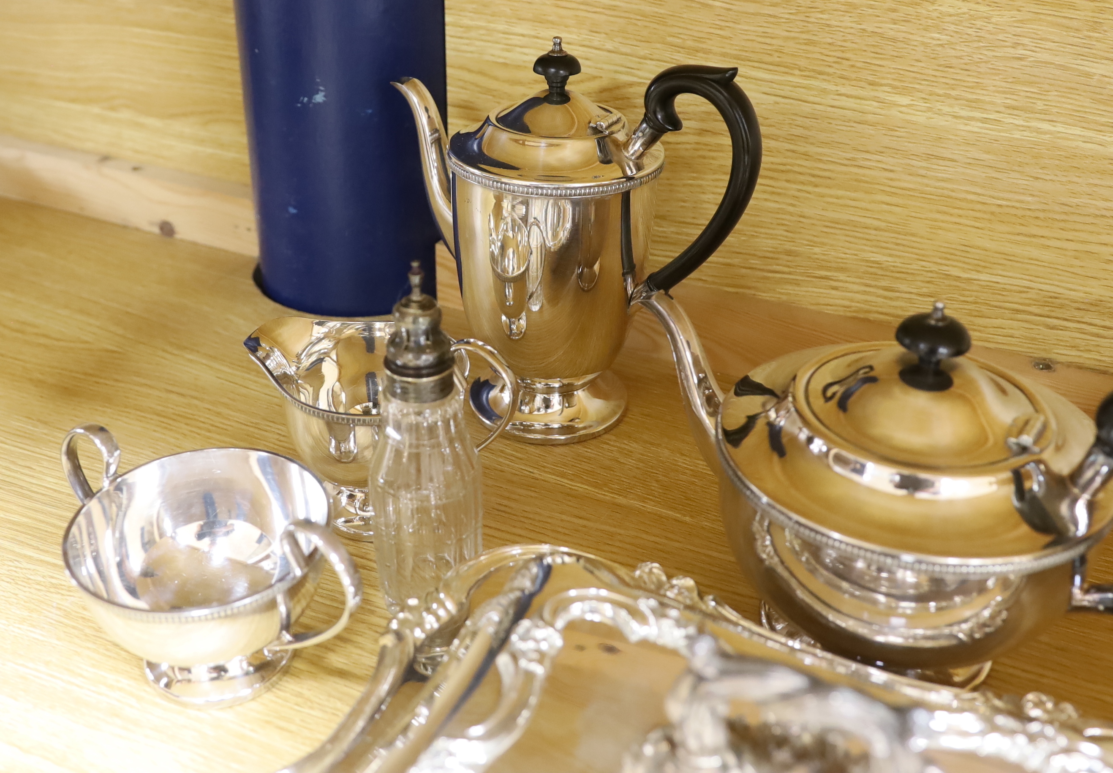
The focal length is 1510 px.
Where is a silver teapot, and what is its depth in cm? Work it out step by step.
Location: (568, 232)
Endpoints: (511, 436), (578, 61)
Span in pixels = √((578 − 511)² + (436 − 61)²) = 381 px
True span ≈ 19.5 cm
Depth = focal length × true span ÷ span in pixels = 1510 × 19.5 ÷ 381 = 77.3 cm
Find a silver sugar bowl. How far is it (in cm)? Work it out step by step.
Location: (202, 565)
Endpoints: (62, 464), (332, 636)
Span in pixels = √((332 − 62)² + (636 − 464)²) = 320 px
True span ≈ 14.6 cm
Depth = focal length × true span ÷ span in pixels = 1510 × 14.6 ÷ 320 = 68.9 cm
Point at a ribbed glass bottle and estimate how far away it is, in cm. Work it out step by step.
Location: (424, 497)
Endpoints: (417, 597), (431, 403)
Span in pixels = √((431 − 417)² + (597 − 403)²) = 195 px
True span ≈ 8.8 cm
Depth = focal length × true span ÷ span in pixels = 1510 × 8.8 ÷ 195 = 68.1 cm
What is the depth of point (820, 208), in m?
0.842
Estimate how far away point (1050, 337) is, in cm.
82.4
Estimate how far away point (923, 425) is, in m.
0.603
